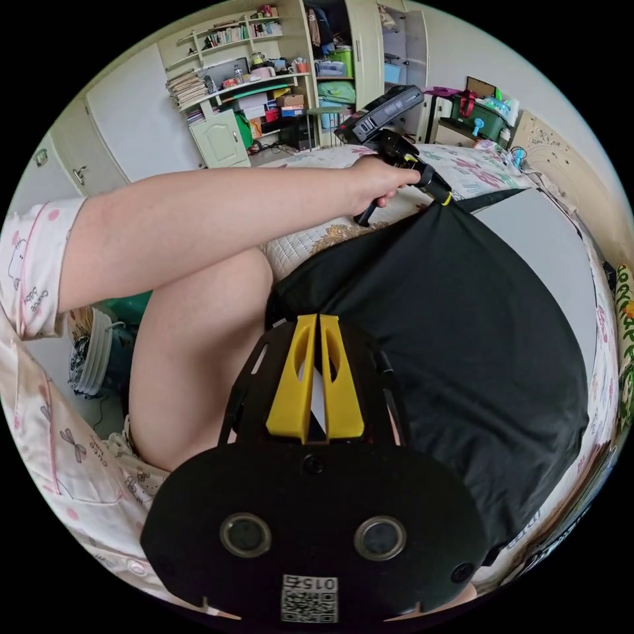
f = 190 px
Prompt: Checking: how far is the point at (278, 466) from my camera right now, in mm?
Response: 45

